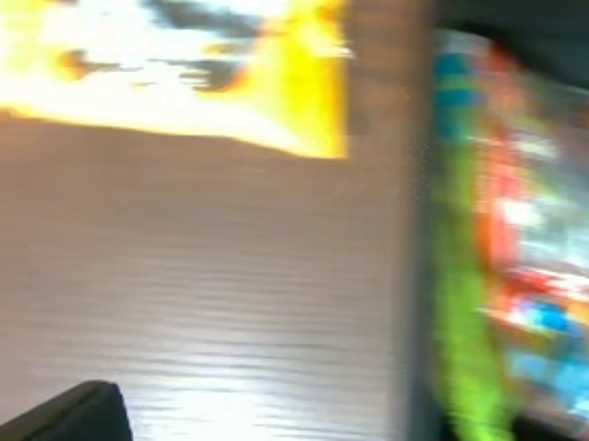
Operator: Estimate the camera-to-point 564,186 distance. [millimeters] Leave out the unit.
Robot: 214
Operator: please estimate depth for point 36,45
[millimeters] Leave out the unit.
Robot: 256
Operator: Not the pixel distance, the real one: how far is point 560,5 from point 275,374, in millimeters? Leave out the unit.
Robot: 166
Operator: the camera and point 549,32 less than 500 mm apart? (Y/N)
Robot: Y
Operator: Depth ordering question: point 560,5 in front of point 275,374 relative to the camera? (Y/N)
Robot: Y
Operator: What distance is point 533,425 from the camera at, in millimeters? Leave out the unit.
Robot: 237
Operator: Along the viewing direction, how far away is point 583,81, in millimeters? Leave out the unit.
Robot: 236
